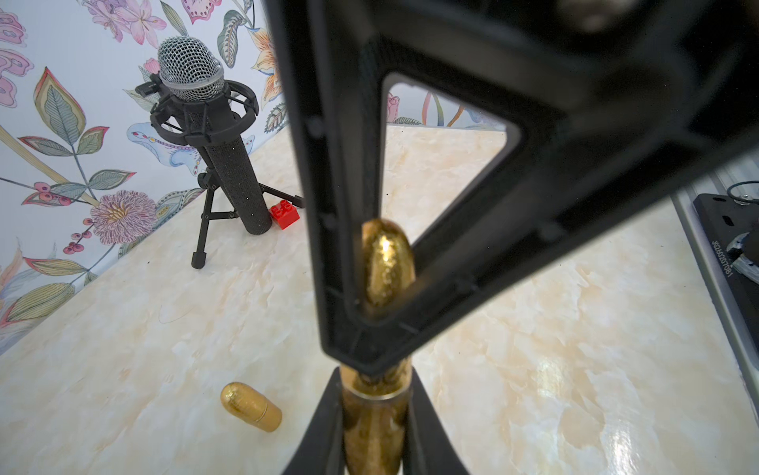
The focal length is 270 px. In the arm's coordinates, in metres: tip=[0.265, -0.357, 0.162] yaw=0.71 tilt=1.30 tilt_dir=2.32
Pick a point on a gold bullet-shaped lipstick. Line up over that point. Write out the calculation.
Gold bullet-shaped lipstick: at (372, 454)
Spot straight below the gripper: (408, 463)
Error right in the picture ≈ 0.001 m
Error up in the picture ≈ -0.021 m (measured parallel to the ground, though from here the point appears above the landing spot)
Picture right, in the arm's axes = (cos(yaw), sin(yaw)) = (cos(0.71), sin(0.71)) = (0.758, 0.652)
Picture up, in the arm's axes = (-sin(yaw), cos(yaw)) = (-0.652, 0.758)
Move = error right * picture right + error up * picture up = 0.001 * (0.758, 0.652) + (-0.021) * (-0.652, 0.758) = (0.014, -0.015) m
Target = tip + move = (0.265, -0.357) + (0.014, -0.015) = (0.279, -0.372) m
Length of the move = sqrt(0.014^2 + (-0.015)^2) = 0.021 m
Lined up already (within 0.02 m)? 0.021 >= 0.02, so no
